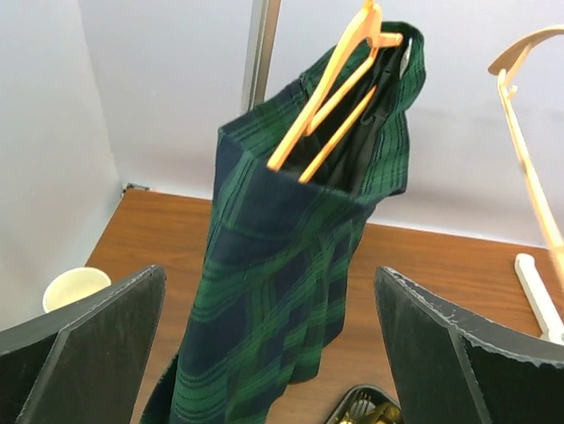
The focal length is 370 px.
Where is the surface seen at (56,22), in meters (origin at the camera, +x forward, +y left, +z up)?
(0.505, 0.309, 0.260)

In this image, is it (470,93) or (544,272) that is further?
(544,272)

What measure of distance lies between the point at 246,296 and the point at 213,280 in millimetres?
61

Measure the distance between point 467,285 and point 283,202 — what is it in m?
0.622

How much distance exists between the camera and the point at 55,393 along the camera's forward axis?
7.7cm

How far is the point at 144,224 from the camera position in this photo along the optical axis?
2.298 feet

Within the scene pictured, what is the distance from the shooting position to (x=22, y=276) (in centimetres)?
51.9

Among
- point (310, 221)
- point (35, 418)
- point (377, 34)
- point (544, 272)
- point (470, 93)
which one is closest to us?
point (35, 418)

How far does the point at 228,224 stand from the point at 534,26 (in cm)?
56.5

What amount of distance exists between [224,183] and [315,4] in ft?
1.386

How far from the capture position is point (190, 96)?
0.632 meters

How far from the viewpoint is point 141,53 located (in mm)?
589

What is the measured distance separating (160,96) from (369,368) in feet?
1.849

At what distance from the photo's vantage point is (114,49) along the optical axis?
587mm

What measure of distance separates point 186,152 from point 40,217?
10.71 inches

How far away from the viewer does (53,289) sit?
0.485 metres

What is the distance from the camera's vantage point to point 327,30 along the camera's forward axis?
54.4 cm

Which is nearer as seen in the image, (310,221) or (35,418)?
(35,418)

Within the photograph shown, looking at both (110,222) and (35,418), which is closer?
(35,418)

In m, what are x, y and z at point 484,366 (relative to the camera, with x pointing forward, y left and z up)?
(0.068, -0.039, -0.029)

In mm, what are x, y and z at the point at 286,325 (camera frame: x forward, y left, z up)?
(366, -5, -114)

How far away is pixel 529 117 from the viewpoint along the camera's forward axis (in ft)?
1.953

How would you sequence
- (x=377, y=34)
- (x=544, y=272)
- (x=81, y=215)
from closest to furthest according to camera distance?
(x=377, y=34) < (x=81, y=215) < (x=544, y=272)
